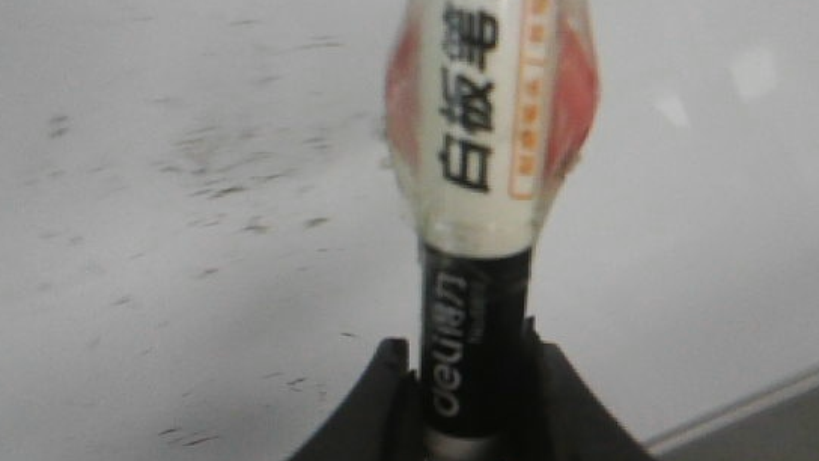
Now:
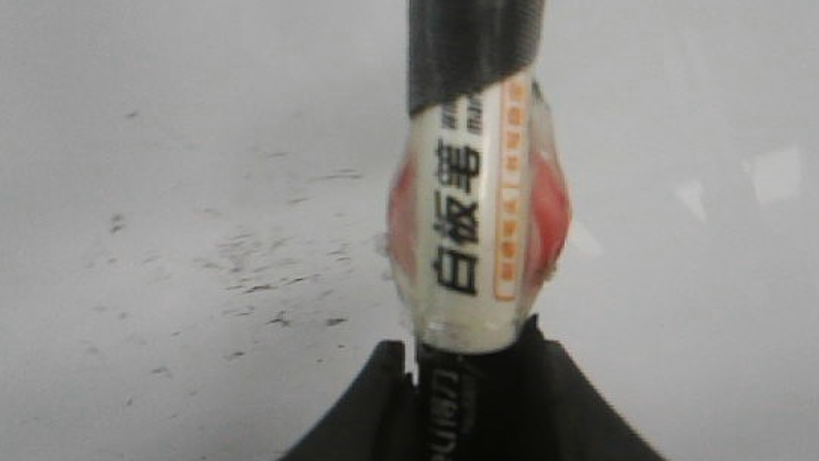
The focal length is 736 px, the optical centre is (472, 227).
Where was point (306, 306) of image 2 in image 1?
[284, 208]
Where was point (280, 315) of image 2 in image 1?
[254, 221]
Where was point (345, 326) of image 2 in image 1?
[328, 226]
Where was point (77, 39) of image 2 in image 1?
out of view
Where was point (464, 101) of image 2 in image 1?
moved
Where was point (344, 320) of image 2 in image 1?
[326, 219]
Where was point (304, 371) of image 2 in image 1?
[289, 284]
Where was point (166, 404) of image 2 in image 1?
[138, 338]
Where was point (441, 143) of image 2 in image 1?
moved
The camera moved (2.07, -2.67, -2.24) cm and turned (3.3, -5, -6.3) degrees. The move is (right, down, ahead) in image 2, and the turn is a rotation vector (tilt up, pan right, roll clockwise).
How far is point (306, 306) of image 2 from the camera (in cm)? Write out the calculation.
In image 1: (284, 208)
Lens distortion: small
Without the rotation = (284, 208) rotated by (-3.3, 5, 6.3) degrees = (352, 234)
Shift in y = 234 - 306 = -72 px
Pixels from centre = 234 - 227 = 7 px
Depth = (focal length * move down - pixels from centre * move ahead) / shift = (736 * (-2.67) - 7 * (-2.24)) / (-72) = (-1965.12 - (-15.68)) / (-72) = -1949.44 / (-72) = 27.1 cm
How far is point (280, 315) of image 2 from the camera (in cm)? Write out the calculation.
In image 1: (254, 221)
Lens distortion: small
Without the rotation = (254, 221) rotated by (-3.3, 5, 6.3) degrees = (322, 243)
Shift in y = 243 - 315 = -72 px
Pixels from centre = 243 - 227 = 16 px
Depth = (focal length * move down - pixels from centre * move ahead) / shift = (736 * (-2.67) - 16 * (-2.24)) / (-72) = (-1965.12 - (-35.84)) / (-72) = -1929.28 / (-72) = 26.8 cm
